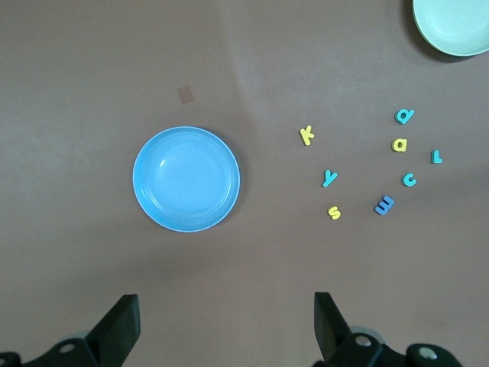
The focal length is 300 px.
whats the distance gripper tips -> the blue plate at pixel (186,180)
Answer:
42.2 centimetres
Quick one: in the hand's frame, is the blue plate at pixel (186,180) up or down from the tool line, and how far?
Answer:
up 4.0 centimetres
